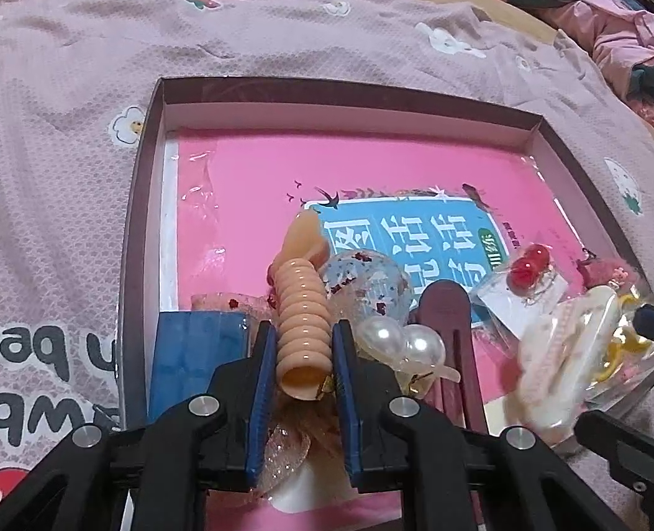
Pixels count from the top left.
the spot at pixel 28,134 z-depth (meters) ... 0.17
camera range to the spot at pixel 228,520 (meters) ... 0.11
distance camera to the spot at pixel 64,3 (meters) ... 0.27
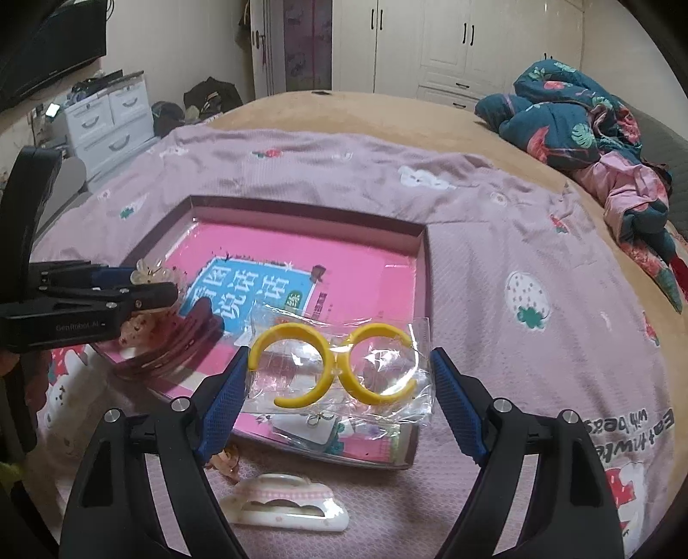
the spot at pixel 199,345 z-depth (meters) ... 0.19
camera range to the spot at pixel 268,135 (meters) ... 0.52
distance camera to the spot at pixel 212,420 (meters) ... 0.07
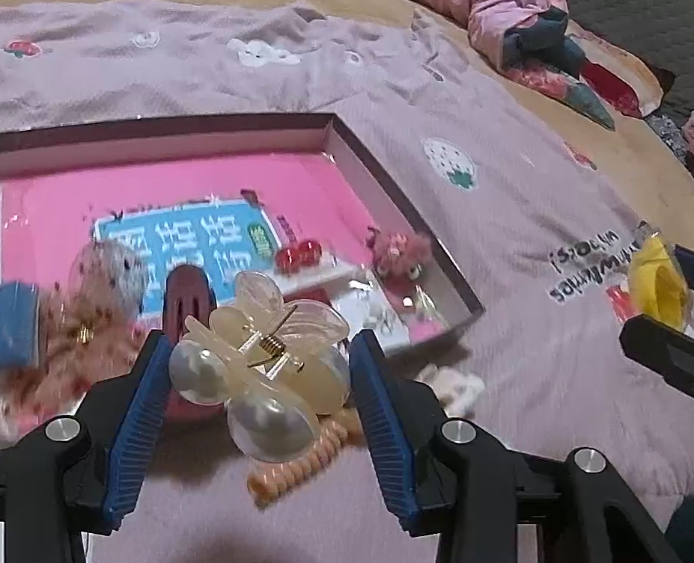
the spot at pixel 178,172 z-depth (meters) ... 0.33
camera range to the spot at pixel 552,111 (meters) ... 0.79
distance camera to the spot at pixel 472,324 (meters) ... 0.31
